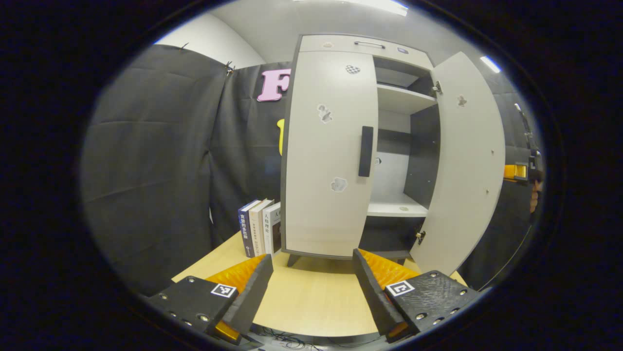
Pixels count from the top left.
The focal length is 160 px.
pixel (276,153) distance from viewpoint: 100.9 cm
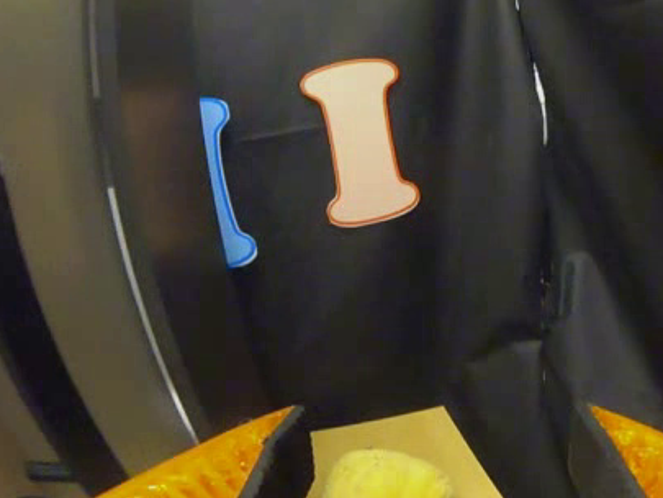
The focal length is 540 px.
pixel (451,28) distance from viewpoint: 89.6 cm
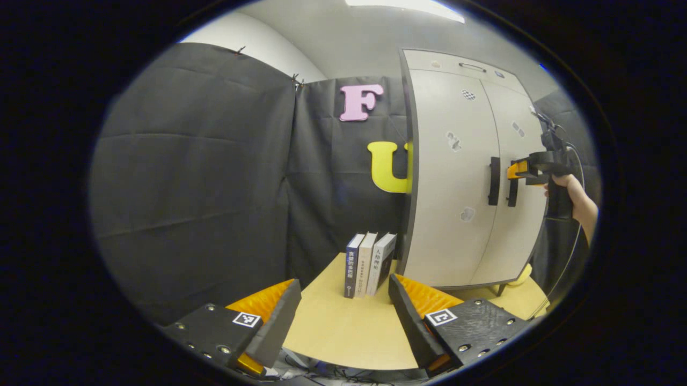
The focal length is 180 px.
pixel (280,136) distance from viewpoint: 97.2 cm
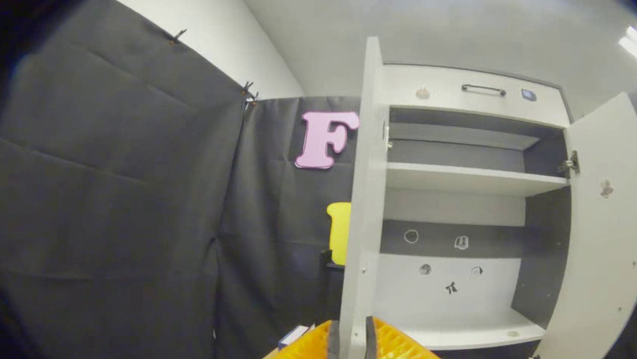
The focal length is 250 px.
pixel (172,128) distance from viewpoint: 107.5 cm
